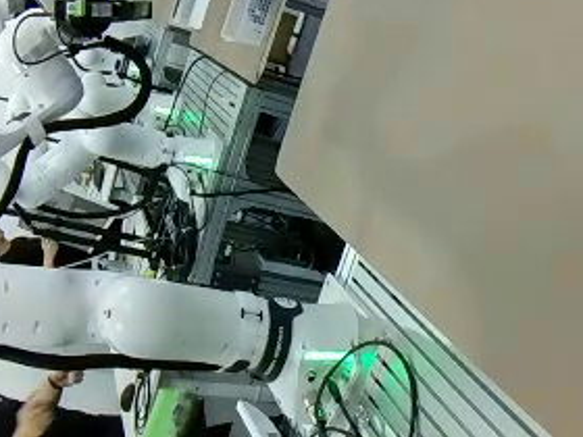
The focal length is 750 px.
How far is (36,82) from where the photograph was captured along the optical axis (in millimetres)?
1156

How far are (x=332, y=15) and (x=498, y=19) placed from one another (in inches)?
18.77

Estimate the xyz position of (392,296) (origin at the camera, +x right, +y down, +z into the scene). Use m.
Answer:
(0.145, 0.114, 1.081)

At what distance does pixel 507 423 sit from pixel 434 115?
353 mm

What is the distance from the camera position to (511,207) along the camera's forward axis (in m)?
0.646

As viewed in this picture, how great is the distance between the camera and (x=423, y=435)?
940 millimetres

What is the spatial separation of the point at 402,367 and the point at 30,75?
73.2 cm

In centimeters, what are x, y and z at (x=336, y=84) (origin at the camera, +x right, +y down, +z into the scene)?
(6.3, -19.5, 108.4)

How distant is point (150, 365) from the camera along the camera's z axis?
1.052 metres

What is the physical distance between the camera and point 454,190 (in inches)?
29.03

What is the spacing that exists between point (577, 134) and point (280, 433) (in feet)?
3.025

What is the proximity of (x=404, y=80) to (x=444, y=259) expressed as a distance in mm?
261

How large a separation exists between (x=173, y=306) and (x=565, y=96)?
62.9 centimetres

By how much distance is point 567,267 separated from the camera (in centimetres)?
56.0

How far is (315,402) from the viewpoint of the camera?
3.580 feet

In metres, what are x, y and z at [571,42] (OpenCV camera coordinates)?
(0.241, -0.153, 0.609)

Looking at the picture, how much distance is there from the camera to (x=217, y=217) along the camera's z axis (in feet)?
7.188

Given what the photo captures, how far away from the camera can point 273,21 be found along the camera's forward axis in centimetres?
201.7
